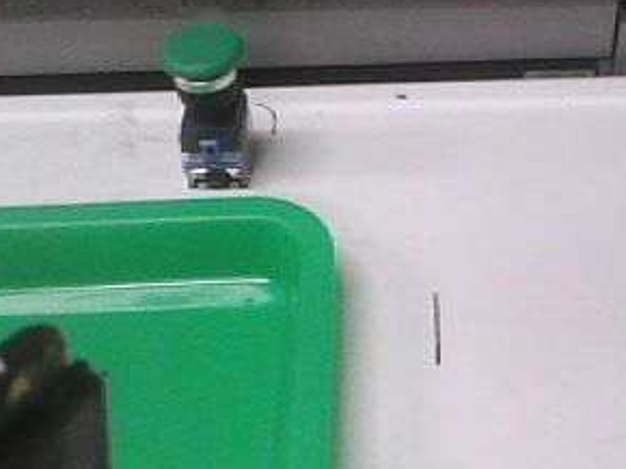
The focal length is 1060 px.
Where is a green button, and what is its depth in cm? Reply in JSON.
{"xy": [203, 50], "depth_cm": 48.2}
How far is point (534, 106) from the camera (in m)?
0.562
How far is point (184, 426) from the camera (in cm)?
41.5
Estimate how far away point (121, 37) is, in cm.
56.4
